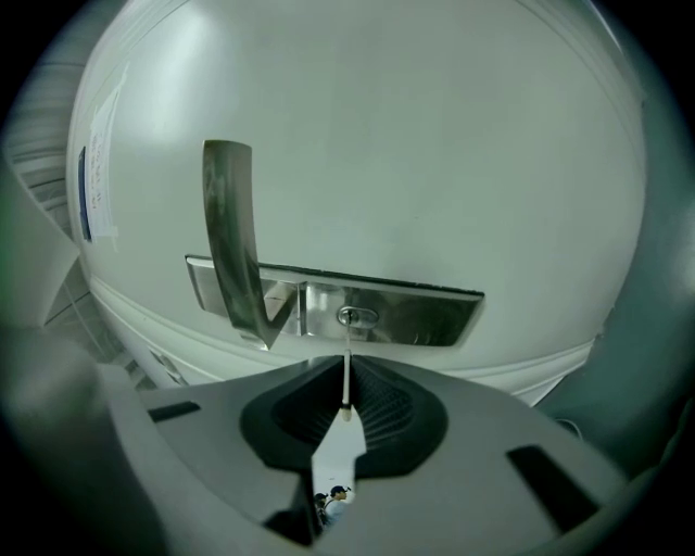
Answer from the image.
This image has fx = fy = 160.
Which would the camera see as farther away: the keyhole @ <351, 318> or point <262, 227>?
Answer: the keyhole @ <351, 318>
How much distance separates the camera from point <277, 252>?
Answer: 13.5 centimeters
Compare the depth of point <488, 369> and point <250, 190>; which is closer to the camera?
Answer: point <250, 190>
what's the real distance the keyhole @ <351, 318> to point <444, 202>
Answer: 12.5 centimeters
